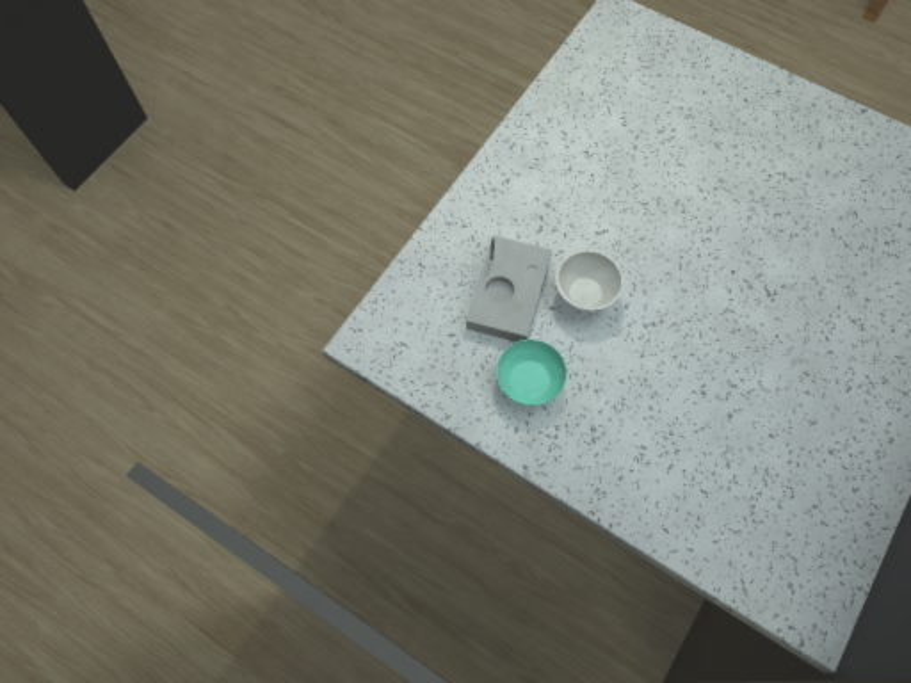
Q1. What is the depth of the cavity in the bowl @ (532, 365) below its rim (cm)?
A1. 3.1 cm

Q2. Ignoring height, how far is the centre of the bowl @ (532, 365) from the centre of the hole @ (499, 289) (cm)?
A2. 14.1 cm

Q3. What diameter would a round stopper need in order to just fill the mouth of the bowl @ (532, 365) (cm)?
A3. 9.9 cm

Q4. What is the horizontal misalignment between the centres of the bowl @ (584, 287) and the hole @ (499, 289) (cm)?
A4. 13.3 cm

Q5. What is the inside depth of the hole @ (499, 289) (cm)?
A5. 1.6 cm

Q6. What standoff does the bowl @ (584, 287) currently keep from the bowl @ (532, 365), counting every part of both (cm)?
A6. 6.8 cm

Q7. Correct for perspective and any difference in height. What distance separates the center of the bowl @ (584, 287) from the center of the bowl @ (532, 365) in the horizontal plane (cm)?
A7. 16.7 cm

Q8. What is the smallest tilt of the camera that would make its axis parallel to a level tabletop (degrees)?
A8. 66 deg

